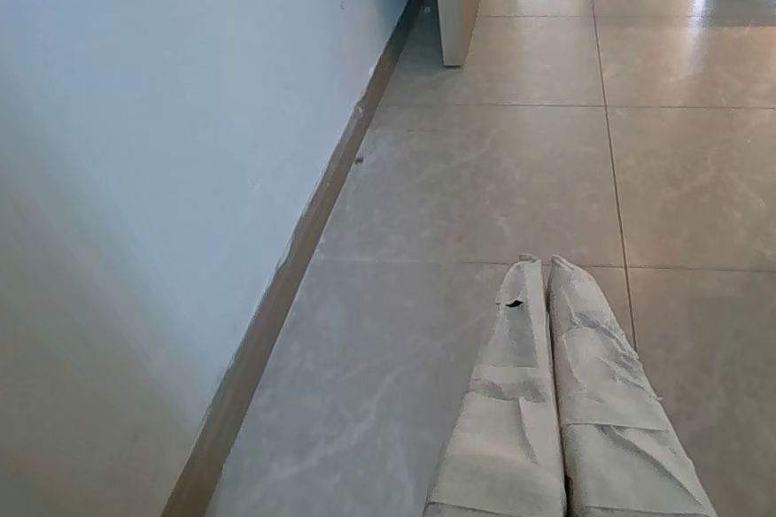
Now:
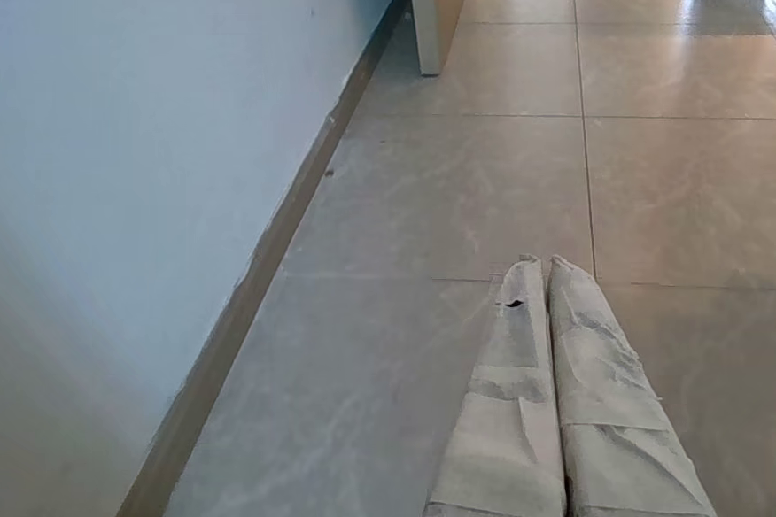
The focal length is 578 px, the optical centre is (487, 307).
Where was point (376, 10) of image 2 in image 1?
[397, 4]
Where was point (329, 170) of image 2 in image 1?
[359, 158]
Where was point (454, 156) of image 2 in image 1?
[480, 144]
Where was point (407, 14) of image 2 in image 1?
[427, 8]
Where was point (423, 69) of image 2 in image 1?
[446, 60]
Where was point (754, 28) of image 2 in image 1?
[769, 20]
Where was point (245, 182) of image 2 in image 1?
[285, 167]
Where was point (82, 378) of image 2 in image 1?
[149, 348]
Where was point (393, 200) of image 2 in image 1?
[423, 187]
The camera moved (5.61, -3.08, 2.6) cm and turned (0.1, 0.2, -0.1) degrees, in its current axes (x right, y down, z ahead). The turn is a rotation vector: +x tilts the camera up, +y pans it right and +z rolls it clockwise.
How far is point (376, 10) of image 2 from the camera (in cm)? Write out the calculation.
Same point in image 1: (397, 4)
Lens distortion: small
Without the rotation = (397, 4) rotated by (-0.1, -0.2, 0.1) degrees = (396, 5)
Shift in x = 396 - 376 = 20 px
Pixels from centre = 396 - 487 = -91 px
Depth = (focal length * move right - pixels from centre * move ahead) / shift = (578 * 5.61 - (-91) * 2.6) / 20 = (3242.58 - (-236.6)) / 20 = 3479.18 / 20 = 174.0 cm
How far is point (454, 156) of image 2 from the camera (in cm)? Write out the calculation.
Same point in image 1: (480, 144)
Lens distortion: small
Without the rotation = (480, 144) rotated by (-0.1, -0.2, 0.1) degrees = (478, 145)
Shift in x = 478 - 454 = 24 px
Pixels from centre = 478 - 487 = -9 px
Depth = (focal length * move right - pixels from centre * move ahead) / shift = (578 * 5.61 - (-9) * 2.6) / 24 = (3242.58 - (-23.4)) / 24 = 3265.98 / 24 = 136.1 cm
